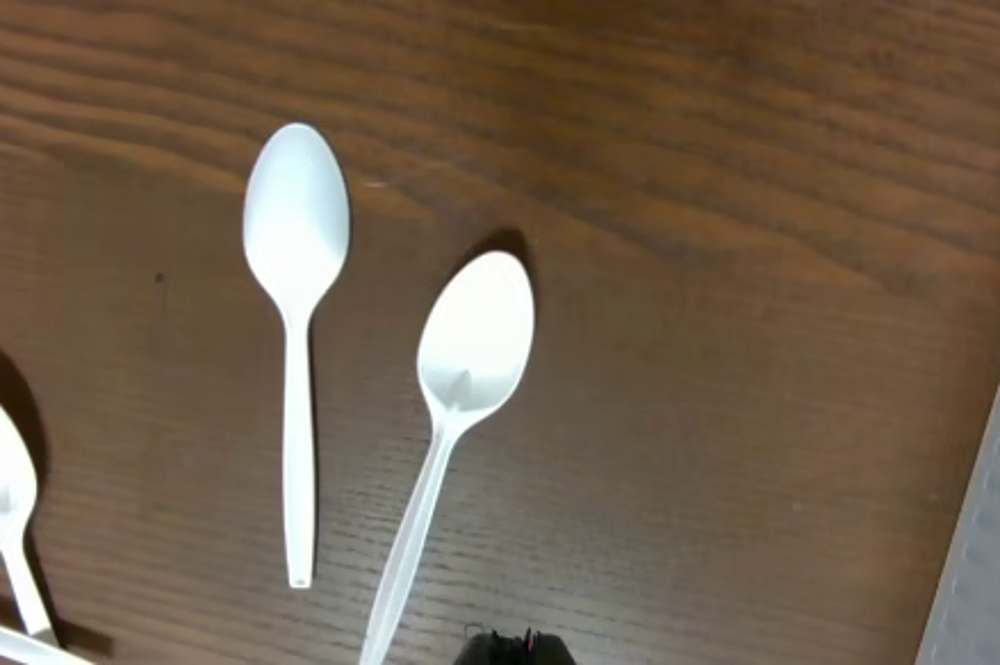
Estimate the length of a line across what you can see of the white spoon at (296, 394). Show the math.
Real span: about 16.9 cm
Edges: (296, 124), (296, 586)
Span in pixels = 586 - 124 = 462 px
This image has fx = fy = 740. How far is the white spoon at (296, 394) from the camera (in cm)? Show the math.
Distance from the camera = focal length * real span / span in pixels = 740 * 16.9 / 462 = 27.1 cm
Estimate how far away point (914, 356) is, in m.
0.27
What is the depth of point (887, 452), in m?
0.28
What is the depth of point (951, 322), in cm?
26.8
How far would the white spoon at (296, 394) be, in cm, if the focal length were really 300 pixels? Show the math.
Distance from the camera = focal length * real span / span in pixels = 300 * 16.9 / 462 = 11.0 cm
